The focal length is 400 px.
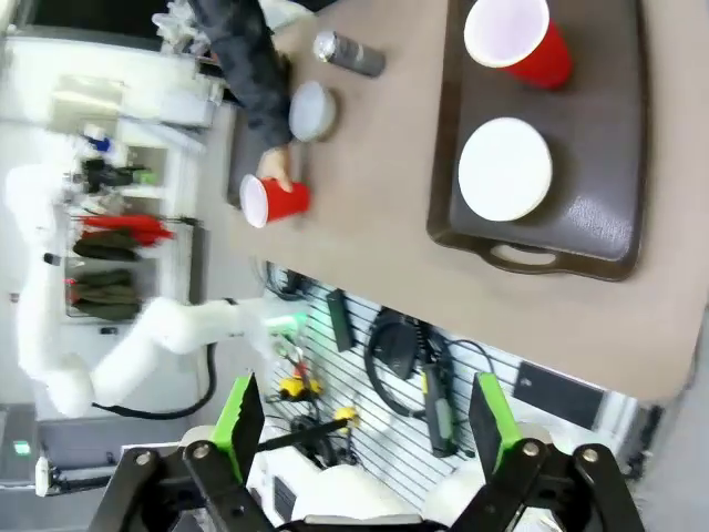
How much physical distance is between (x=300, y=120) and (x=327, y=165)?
105mm

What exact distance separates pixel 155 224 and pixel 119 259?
1.689 feet

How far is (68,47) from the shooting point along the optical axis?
272.5cm

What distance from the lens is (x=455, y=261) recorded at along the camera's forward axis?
0.53 metres

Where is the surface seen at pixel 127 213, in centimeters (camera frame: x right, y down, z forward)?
(-228.9, -60.7, 349.2)

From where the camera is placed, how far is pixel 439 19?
0.52 meters

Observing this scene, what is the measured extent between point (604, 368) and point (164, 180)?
13.428ft

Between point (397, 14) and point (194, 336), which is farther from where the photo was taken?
point (194, 336)

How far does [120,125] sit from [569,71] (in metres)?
4.06

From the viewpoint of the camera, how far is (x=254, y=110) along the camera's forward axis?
2.444 feet

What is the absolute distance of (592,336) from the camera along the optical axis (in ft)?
1.27

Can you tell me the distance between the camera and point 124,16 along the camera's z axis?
2.98 m

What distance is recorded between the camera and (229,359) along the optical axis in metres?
3.33

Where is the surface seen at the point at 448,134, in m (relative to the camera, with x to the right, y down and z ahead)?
(0.119, -0.190, 0.514)

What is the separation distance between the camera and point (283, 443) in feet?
2.38

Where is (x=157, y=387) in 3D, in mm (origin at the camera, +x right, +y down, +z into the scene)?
(-2248, 1252, 3977)

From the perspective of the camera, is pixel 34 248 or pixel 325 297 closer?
pixel 34 248

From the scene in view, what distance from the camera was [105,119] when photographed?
3165mm

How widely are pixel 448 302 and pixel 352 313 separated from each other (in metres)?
0.42

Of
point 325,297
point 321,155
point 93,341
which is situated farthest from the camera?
point 93,341

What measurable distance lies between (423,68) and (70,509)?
409.1cm

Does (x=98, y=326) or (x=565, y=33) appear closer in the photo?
(x=565, y=33)

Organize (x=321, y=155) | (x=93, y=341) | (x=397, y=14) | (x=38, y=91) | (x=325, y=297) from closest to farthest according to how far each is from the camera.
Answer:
(x=397, y=14)
(x=321, y=155)
(x=325, y=297)
(x=38, y=91)
(x=93, y=341)
